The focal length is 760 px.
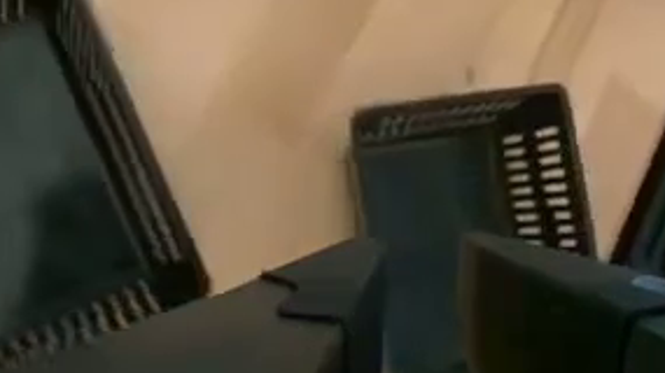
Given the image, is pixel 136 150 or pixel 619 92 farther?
pixel 619 92

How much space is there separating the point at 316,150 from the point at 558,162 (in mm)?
129

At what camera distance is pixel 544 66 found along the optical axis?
0.454 m

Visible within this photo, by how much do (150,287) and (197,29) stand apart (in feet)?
0.439

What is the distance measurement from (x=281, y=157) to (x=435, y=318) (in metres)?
0.124

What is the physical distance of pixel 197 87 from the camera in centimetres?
38.8

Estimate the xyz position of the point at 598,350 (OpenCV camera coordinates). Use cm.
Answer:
(2.4, 1.5, 6.8)

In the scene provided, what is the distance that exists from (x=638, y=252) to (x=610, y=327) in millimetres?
416

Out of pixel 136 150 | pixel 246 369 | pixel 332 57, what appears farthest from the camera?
pixel 332 57

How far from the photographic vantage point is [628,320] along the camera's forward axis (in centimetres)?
6.5

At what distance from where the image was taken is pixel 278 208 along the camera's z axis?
40.0 cm

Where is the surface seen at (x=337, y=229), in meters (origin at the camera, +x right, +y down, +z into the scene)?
(0.002, 0.023, 0.407)

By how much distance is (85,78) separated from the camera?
1.130 ft

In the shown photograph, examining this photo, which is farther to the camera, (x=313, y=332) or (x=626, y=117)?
(x=626, y=117)

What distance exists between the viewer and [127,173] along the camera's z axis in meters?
0.349

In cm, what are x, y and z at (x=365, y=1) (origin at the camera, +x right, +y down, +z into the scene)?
(1.8, -10.4, 41.7)

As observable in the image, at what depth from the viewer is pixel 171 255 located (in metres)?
0.347

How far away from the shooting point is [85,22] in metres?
0.325

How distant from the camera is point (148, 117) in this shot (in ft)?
1.241

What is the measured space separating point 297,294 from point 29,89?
0.315m

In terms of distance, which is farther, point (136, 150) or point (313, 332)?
point (136, 150)

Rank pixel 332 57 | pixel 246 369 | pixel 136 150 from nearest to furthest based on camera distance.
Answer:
pixel 246 369, pixel 136 150, pixel 332 57

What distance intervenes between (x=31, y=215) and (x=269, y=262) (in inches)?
4.65
